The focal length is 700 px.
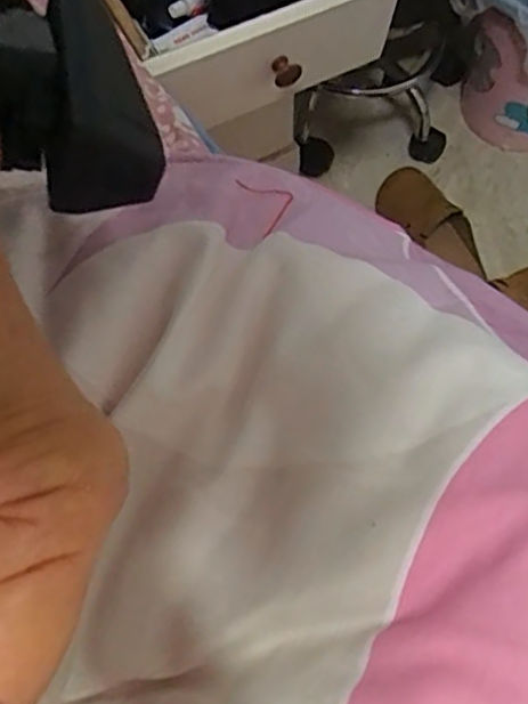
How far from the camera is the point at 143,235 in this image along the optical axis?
0.887 ft

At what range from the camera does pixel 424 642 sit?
20.2 centimetres

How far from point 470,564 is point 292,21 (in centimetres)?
53.5

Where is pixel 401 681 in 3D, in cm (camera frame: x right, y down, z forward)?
(3.9, 9.2, 19.8)

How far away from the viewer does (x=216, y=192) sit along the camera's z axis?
0.290 m

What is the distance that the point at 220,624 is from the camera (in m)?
0.233

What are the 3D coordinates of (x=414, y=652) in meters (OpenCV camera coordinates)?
(0.043, 0.085, 0.202)

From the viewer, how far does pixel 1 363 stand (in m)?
0.138

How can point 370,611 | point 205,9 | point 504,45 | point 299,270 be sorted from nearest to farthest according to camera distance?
1. point 370,611
2. point 299,270
3. point 205,9
4. point 504,45

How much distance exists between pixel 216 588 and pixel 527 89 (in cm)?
96.6

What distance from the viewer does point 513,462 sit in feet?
0.725

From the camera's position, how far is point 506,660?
0.192 meters

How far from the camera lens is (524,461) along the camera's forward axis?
0.723ft

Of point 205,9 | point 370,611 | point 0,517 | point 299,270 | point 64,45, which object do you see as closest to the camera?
point 0,517

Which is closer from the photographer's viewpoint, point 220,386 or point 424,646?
point 424,646

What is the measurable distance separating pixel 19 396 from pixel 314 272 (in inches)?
5.99

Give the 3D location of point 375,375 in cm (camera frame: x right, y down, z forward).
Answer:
(4.0, 0.8, 24.8)

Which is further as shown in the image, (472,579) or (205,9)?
(205,9)

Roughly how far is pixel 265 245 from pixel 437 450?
0.345ft

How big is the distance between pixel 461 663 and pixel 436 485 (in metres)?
0.052

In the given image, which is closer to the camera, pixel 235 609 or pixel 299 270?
pixel 235 609

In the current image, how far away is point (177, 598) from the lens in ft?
0.786

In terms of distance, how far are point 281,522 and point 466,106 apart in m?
1.015
